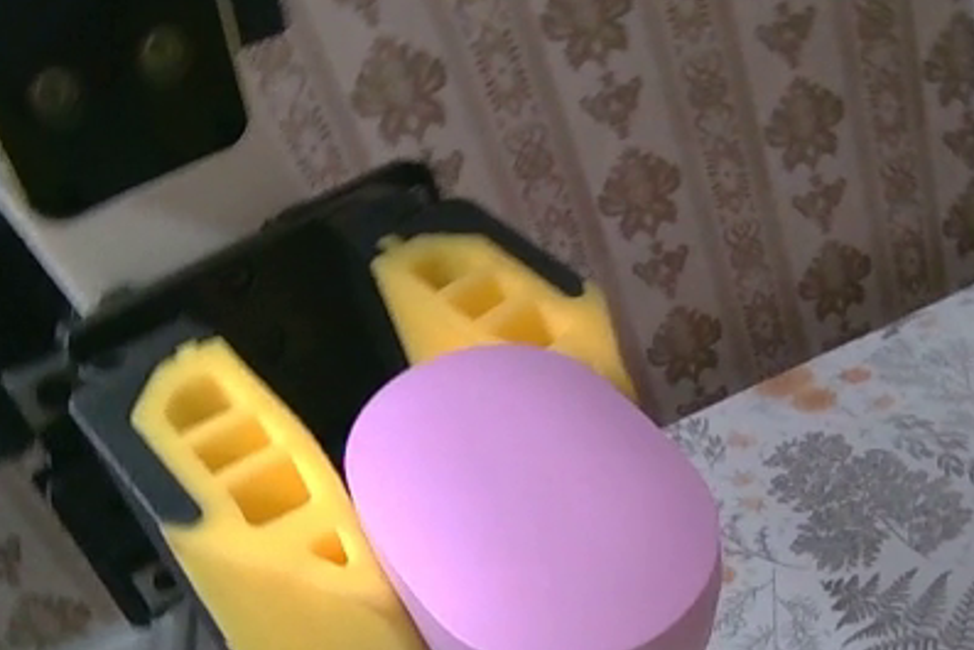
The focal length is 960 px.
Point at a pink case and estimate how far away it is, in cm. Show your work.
Pixel: (543, 528)
Edges: (411, 611), (680, 452)
Size in the image = √((680 - 411)² + (611 - 452)²) = 312 px
Real size ≈ 4.0 cm
Depth = focal length × real size / size in the image = 960 × 4.0 / 312 = 12.3 cm
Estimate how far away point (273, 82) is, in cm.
63.3
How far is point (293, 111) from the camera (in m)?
0.645
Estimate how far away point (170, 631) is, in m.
0.737
